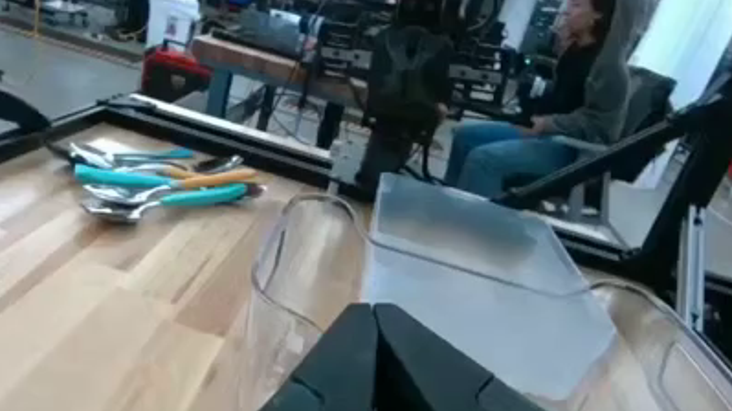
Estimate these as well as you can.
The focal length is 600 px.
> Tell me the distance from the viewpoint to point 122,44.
Approx. 498.9 cm.
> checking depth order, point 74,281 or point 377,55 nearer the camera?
Point 74,281.
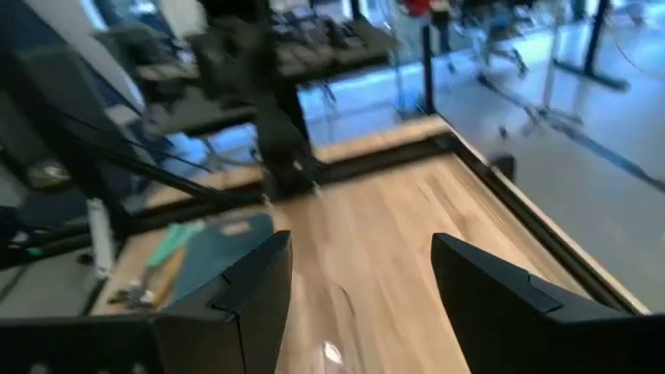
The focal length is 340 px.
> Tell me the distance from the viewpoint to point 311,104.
Approx. 331.9 cm.
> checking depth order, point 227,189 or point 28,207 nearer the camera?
Point 227,189.
